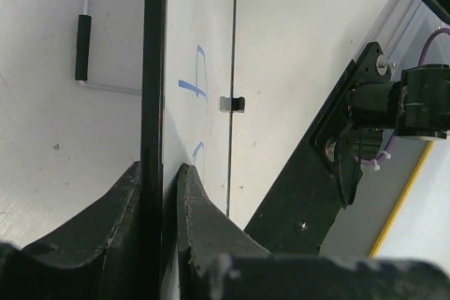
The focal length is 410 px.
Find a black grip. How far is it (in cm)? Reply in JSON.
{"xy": [85, 20], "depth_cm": 33.0}
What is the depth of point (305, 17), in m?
0.493
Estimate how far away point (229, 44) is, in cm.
42.1
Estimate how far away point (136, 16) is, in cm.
35.8
